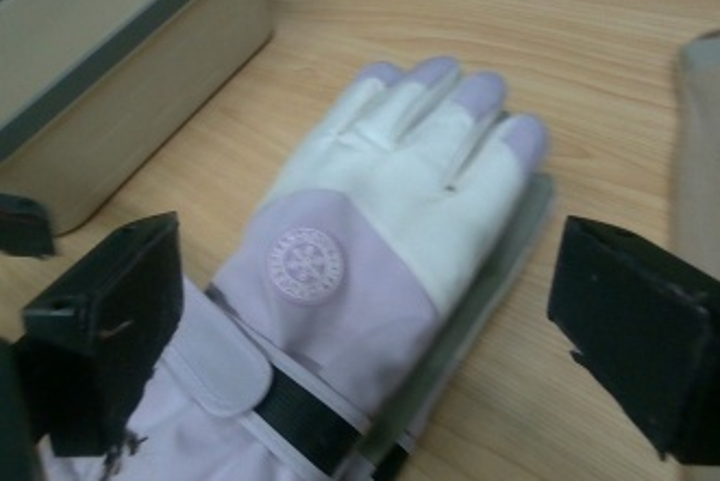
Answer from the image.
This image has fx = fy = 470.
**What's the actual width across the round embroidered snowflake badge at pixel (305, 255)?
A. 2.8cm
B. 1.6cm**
A

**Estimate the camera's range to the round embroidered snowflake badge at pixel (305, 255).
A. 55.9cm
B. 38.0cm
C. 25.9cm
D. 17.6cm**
D

